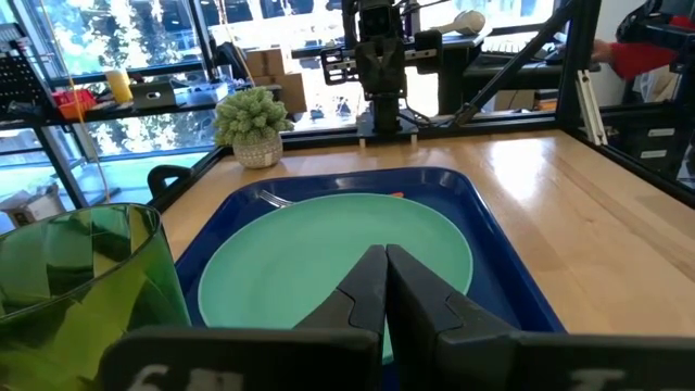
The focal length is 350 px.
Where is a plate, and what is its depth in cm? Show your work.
Pixel: (278, 266)
Edges: (198, 284), (459, 231)
Span in pixels = √((459 - 198)² + (284 - 231)²) = 266 px
Physical span ≈ 27.1 cm
Distance from the camera = focal length · physical span / span in pixels = 350 · 27.1 / 266 = 35.7 cm
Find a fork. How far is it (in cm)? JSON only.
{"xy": [272, 199], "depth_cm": 53.2}
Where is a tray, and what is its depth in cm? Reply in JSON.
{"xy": [505, 292], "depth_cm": 33.2}
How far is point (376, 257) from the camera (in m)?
0.094
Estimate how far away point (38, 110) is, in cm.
178.0
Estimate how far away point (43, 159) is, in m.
2.982
